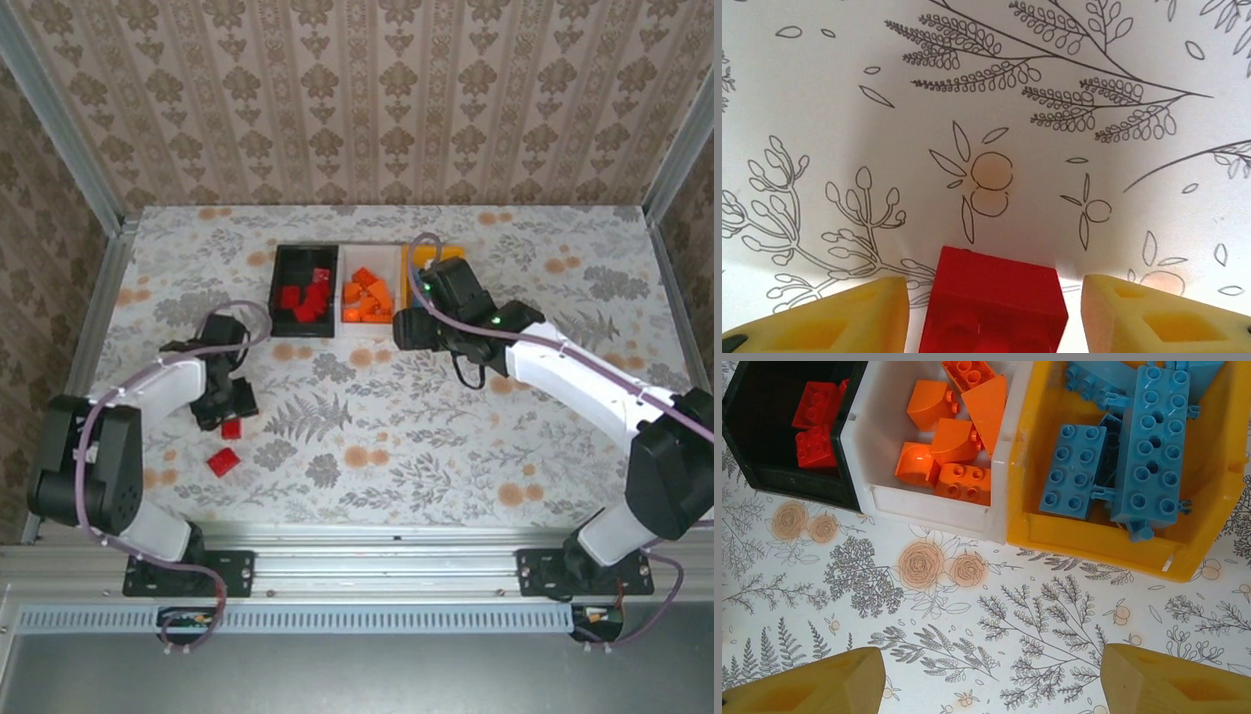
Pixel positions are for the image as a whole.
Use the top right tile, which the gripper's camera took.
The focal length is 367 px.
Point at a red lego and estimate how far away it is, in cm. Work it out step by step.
Pixel: (990, 327)
Edges: (927, 313), (1060, 342)
Size in pixels = √((1060 − 927)² + (342 − 313)²) = 136 px
Real size ≈ 3.1 cm
Depth = focal length × real size ÷ size in pixels = 367 × 3.1 ÷ 136 = 8.4 cm
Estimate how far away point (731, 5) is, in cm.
8.2
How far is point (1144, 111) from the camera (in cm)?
8.7
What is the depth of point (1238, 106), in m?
0.086
